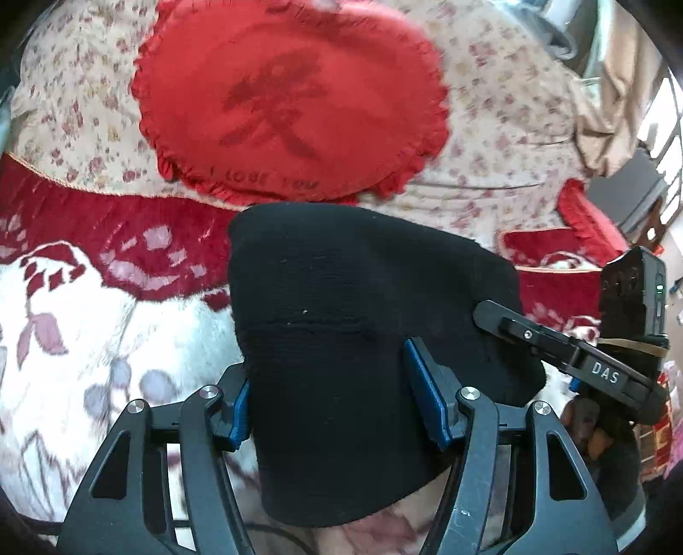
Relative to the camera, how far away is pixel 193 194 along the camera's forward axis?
29.7 centimetres

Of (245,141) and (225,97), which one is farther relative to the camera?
(245,141)

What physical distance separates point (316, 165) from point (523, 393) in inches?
11.82

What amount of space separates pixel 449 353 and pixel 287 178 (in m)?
0.257

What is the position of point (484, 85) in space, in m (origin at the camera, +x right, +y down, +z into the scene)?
(0.297, -0.396, 0.363)

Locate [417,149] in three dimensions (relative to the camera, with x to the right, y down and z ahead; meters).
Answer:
(0.109, -0.179, 0.318)

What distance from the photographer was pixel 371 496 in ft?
0.237

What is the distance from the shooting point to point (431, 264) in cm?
13.6

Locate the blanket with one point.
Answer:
(85,341)

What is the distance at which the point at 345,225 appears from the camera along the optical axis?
0.125 meters

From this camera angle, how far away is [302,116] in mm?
238

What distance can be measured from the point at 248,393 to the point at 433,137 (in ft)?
1.243

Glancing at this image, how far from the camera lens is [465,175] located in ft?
1.394

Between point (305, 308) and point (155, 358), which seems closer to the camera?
point (305, 308)

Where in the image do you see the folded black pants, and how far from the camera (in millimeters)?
[341,323], 99 millimeters

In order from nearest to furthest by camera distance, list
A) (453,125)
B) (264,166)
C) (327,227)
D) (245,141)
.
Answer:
(327,227), (245,141), (264,166), (453,125)

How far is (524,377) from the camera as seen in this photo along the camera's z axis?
13.8 cm

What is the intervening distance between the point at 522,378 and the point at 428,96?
1.034 feet

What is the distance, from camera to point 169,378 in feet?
0.451
